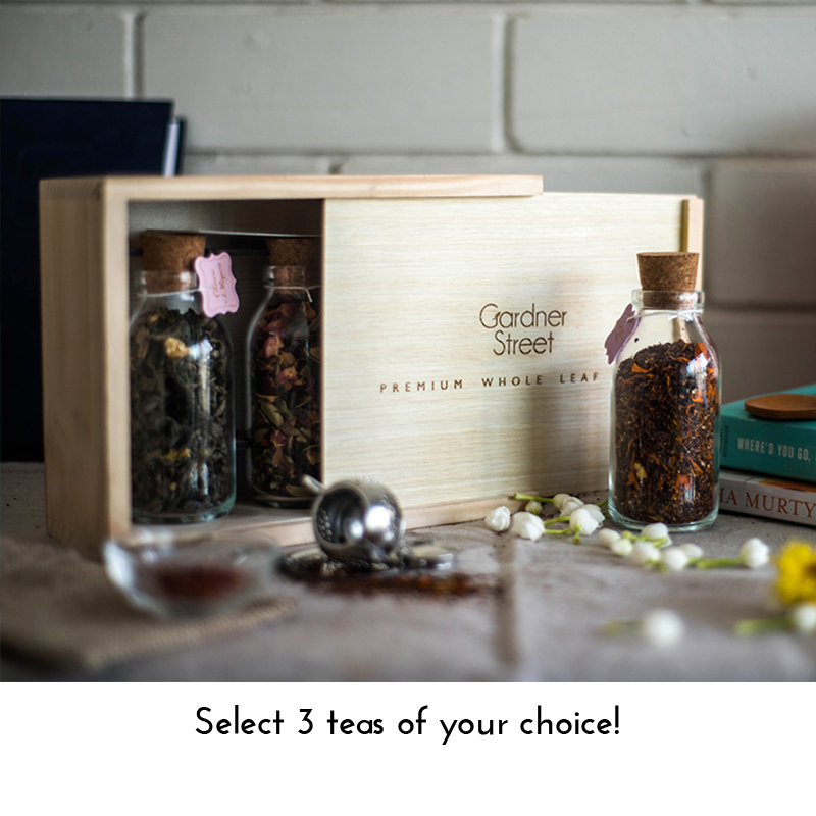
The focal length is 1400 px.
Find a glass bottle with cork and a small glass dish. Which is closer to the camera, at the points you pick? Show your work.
Glass bottle with cork: pixel (180, 392), depth ≈ 58.9 cm
Small glass dish: pixel (192, 572), depth ≈ 50.6 cm
Compare the depths: 50.6 < 58.9
Closer: small glass dish
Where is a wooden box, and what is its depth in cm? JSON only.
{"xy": [397, 329], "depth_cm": 61.1}
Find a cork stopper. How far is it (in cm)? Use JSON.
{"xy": [170, 260], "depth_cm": 59.1}
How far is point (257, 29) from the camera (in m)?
0.789
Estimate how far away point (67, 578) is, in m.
0.532
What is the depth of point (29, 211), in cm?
76.4
